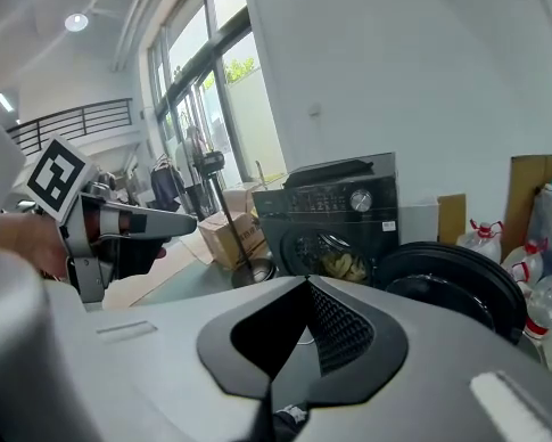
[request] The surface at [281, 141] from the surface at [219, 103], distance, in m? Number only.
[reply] 1.39
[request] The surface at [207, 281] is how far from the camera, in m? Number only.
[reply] 1.67
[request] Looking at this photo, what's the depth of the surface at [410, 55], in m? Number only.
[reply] 0.52
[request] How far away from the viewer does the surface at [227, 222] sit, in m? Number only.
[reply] 1.62
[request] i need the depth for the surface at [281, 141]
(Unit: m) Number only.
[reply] 1.35
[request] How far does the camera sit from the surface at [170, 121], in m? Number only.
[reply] 3.06
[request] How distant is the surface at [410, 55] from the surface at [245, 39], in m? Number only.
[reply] 1.83
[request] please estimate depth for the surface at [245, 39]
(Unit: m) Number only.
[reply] 1.36
